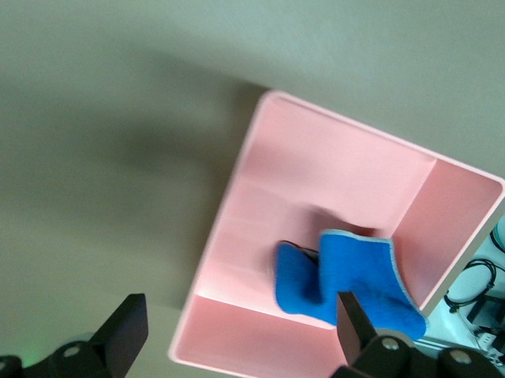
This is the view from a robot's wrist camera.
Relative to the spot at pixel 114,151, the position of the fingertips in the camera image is lower.
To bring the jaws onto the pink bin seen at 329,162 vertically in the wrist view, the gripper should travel 5.4 cm up.
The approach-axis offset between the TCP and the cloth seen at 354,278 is 16.8 cm.
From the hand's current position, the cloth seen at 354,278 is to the right.
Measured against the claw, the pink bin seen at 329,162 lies right.
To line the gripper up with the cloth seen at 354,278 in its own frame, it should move 10.7 cm right and 6.5 cm down.
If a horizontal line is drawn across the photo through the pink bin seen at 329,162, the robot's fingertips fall below it.
